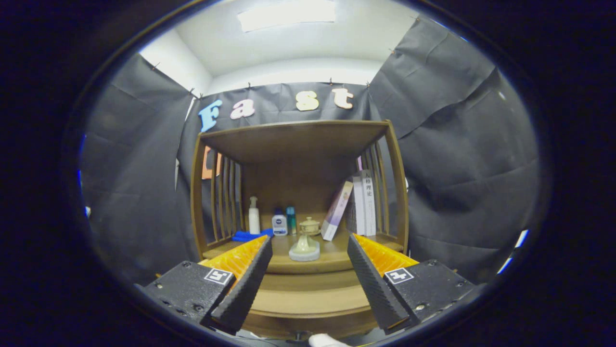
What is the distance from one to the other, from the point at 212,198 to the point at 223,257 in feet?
1.351

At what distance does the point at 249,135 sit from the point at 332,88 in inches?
49.16

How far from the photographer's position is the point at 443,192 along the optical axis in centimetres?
60.6

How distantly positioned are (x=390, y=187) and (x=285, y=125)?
0.905 metres

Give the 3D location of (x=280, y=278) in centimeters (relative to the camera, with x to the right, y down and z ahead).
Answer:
(-7.8, 28.5, 29.0)

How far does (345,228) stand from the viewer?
64.0 centimetres

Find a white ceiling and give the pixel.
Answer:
[269, 43]

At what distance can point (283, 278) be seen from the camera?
289 mm

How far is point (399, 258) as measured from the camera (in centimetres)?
8.3

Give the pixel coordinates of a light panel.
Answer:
[286, 14]

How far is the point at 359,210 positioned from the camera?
501 mm

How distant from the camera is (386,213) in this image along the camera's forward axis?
1.375 feet

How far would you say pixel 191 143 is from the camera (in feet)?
3.169

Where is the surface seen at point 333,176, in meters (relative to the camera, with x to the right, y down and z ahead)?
(0.095, 0.001, 0.687)

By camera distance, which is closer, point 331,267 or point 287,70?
point 331,267

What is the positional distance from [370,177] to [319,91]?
1166 mm

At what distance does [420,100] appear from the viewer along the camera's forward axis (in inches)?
25.59

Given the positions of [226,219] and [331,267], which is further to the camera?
[226,219]

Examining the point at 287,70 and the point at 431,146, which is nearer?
the point at 431,146
